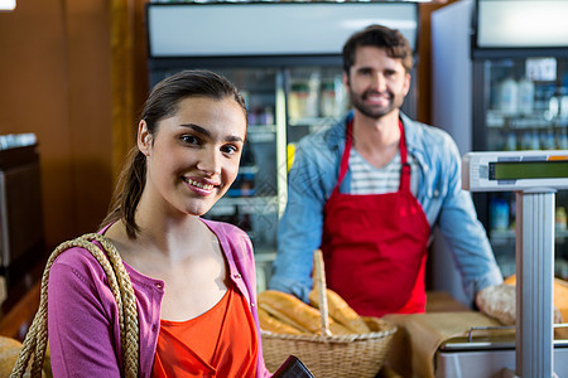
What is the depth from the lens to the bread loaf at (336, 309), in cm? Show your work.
Edge pixels: (313, 289), (368, 333)
True span parallel to the image plane ≈ 15.0 cm
Span in the image = √((368 - 313)² + (333 - 289)²) = 70 px
Focal length ≈ 670 px
Depth = focal length · true span / span in the image = 670 · 15.0 / 70 = 143.6 cm
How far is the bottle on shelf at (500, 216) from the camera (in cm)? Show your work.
Edge pixels: (499, 197), (499, 230)
True span parallel to the image plane ≈ 20.2 cm
Span in the image = 230 - 197 = 33 px
Depth = focal length · true span / span in the image = 670 · 20.2 / 33 = 410.1 cm
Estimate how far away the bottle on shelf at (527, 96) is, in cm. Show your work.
Edge pixels: (526, 78), (526, 114)
True span parallel to the image plane ≈ 21.9 cm
Span in the image = 114 - 78 = 36 px
Depth = focal length · true span / span in the image = 670 · 21.9 / 36 = 407.6 cm
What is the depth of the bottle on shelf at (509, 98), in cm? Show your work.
Edge pixels: (508, 77), (508, 115)
True span parallel to the image plane ≈ 22.7 cm
Span in the image = 115 - 77 = 38 px
Depth = focal length · true span / span in the image = 670 · 22.7 / 38 = 400.2 cm
